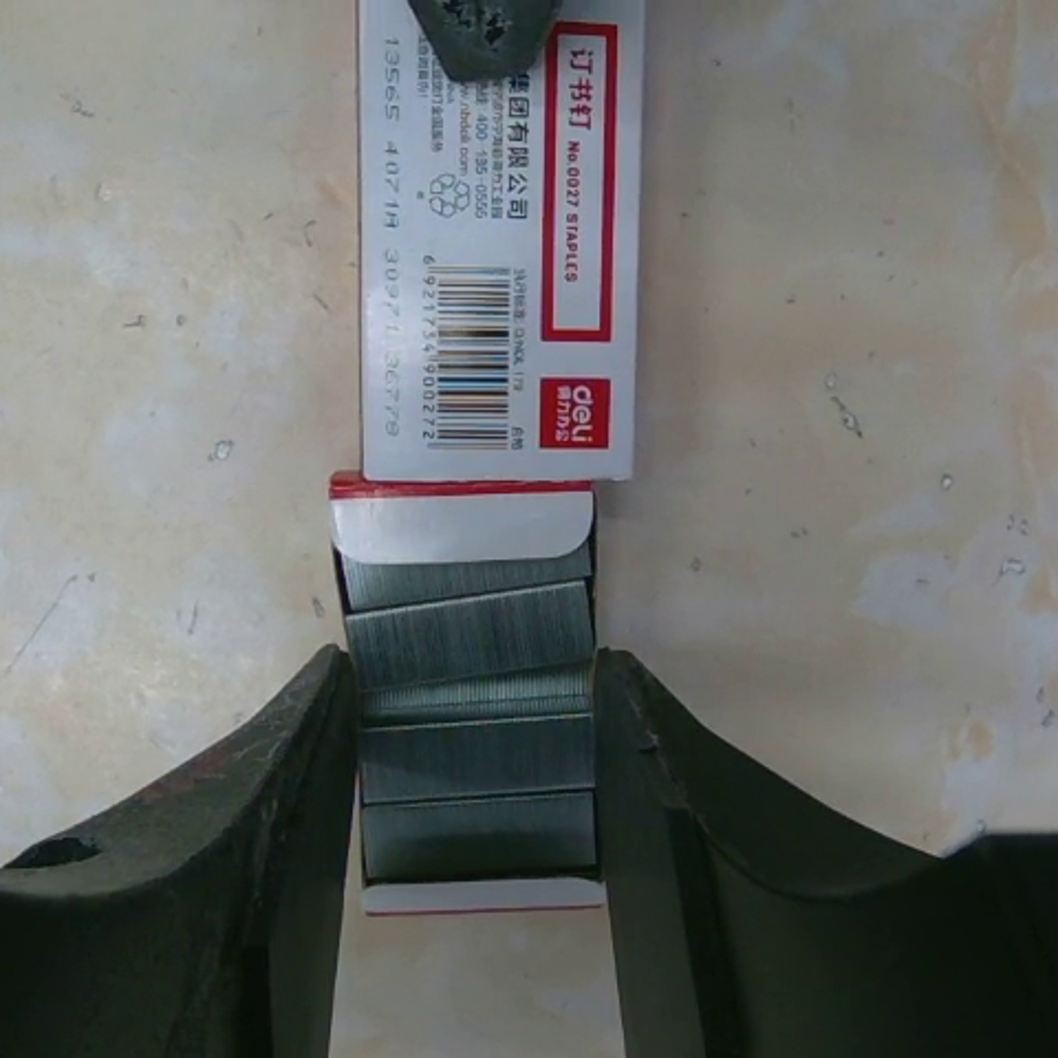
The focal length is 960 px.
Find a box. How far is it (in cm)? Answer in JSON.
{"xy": [501, 159], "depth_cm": 13.1}
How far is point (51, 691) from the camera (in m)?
0.15
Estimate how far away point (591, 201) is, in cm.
13.2
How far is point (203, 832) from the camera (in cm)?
7.7
